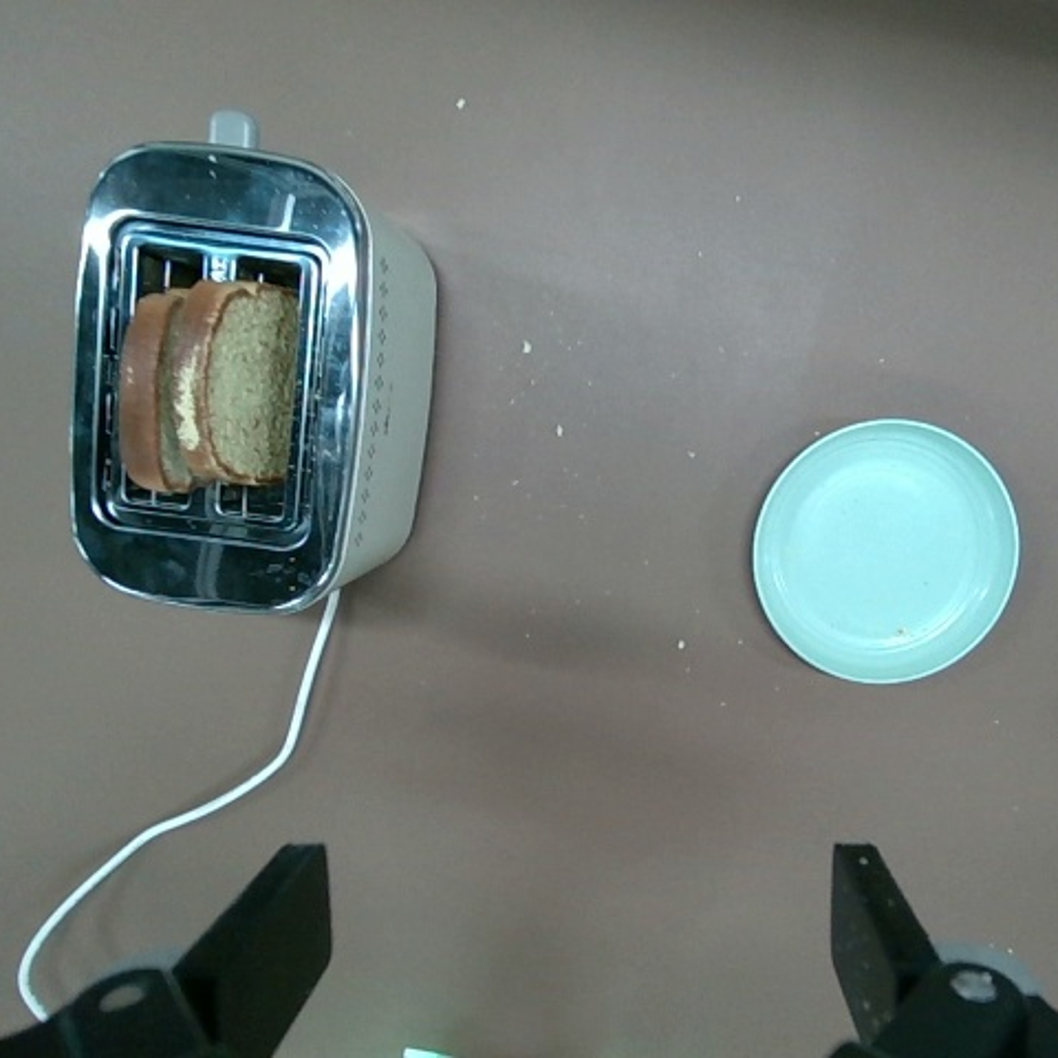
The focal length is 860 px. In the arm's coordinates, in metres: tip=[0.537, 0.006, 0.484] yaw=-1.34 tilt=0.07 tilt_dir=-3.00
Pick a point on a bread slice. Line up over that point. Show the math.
Bread slice: pixel (236, 353)
Spot straight below the gripper: (629, 519)
Gap right in the picture ≈ -0.194 m
Gap up in the picture ≈ 0.115 m
Picture right, in the arm's axes = (cos(yaw), sin(yaw)) = (cos(-1.34), sin(-1.34)) = (0.229, -0.973)
Picture up, in the arm's axes = (-sin(yaw), cos(yaw)) = (0.973, 0.229)
Move = gap right × picture right + gap up × picture up = -0.194 × (0.229, -0.973) + 0.115 × (0.973, 0.229) = (0.067, 0.215) m
Target = tip + move = (0.537, 0.006) + (0.067, 0.215) = (0.604, 0.221) m
Distance to move = √(0.067² + 0.215²) = 0.225 m
Lined up already (within 0.02 m)? 0.225 ≥ 0.02, so no
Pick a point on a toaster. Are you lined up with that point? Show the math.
Toaster: pixel (181, 214)
Spot straight below the gripper: (629, 519)
Gap right in the picture ≈ -0.226 m
Gap up in the picture ≈ 0.189 m
Picture right, in the arm's axes = (cos(yaw), sin(yaw)) = (cos(-1.34), sin(-1.34)) = (0.229, -0.973)
Picture up, in the arm's axes = (-sin(yaw), cos(yaw)) = (0.973, 0.229)
Move = gap right × picture right + gap up × picture up = -0.226 × (0.229, -0.973) + 0.189 × (0.973, 0.229) = (0.132, 0.263) m
Target = tip + move = (0.537, 0.006) + (0.132, 0.263) = (0.669, 0.269) m
Distance to move = √(0.132² + 0.263²) = 0.294 m
Lined up (within 0.02 m)? 0.294 ≥ 0.02, so no
